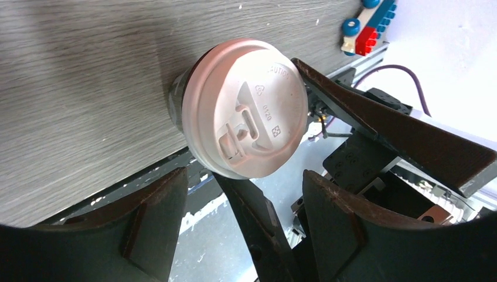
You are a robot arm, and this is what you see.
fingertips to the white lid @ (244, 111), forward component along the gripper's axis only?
Approximately 0.025 m.
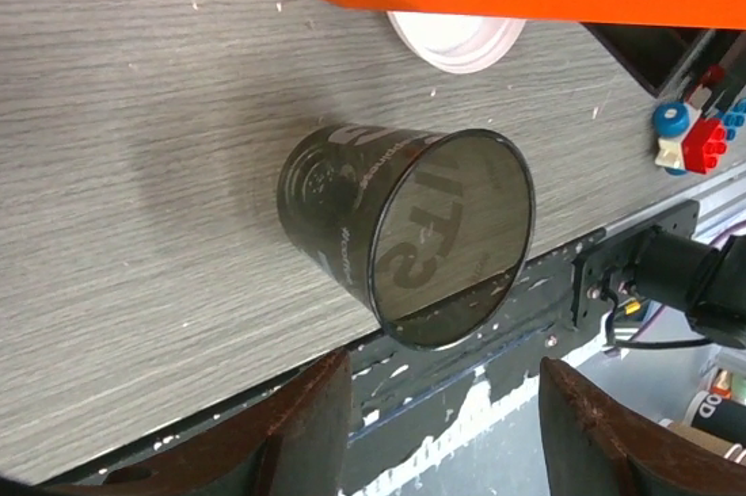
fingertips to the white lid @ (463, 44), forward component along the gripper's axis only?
Approximately 0.219 m.
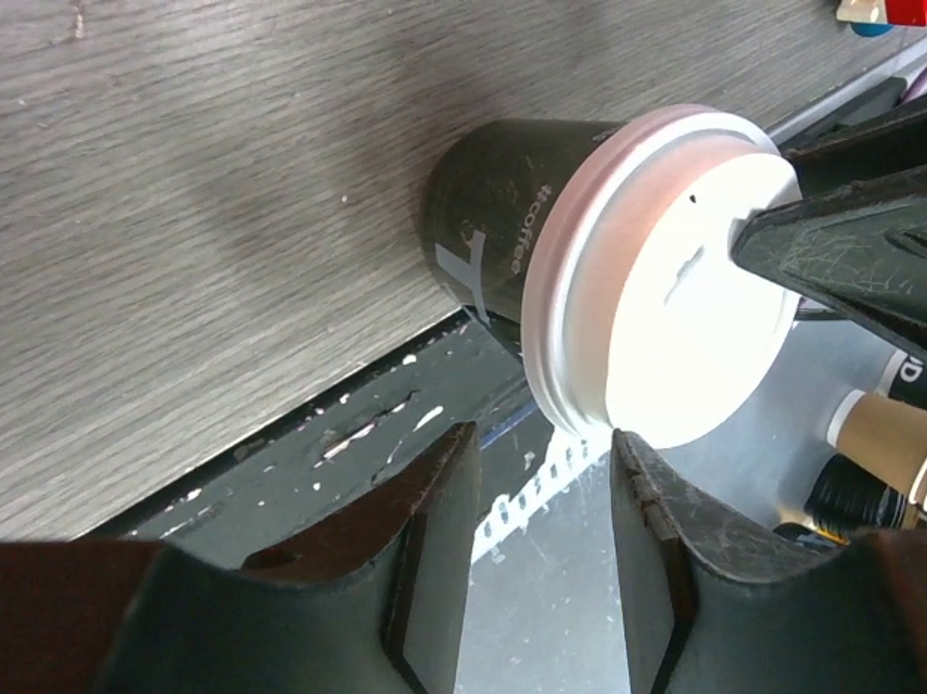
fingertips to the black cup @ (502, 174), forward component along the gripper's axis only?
Approximately 0.070 m.
